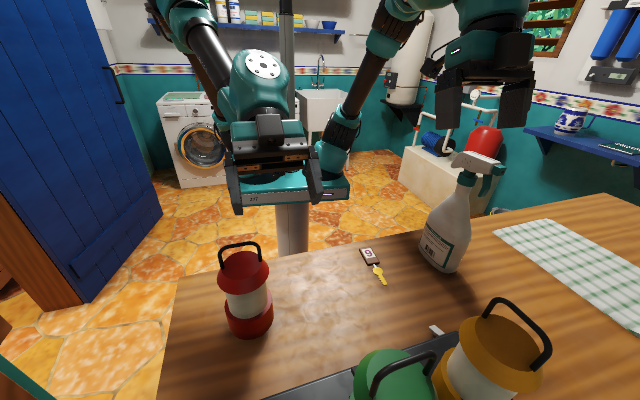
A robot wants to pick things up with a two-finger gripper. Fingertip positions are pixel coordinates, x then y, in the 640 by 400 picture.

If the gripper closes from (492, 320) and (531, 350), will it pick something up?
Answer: No

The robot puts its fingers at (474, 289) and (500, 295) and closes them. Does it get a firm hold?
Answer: No

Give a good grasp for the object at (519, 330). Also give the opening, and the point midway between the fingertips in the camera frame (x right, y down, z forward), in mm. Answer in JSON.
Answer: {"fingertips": [[471, 303], [561, 374]], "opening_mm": 84, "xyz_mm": [195, 138, 254]}

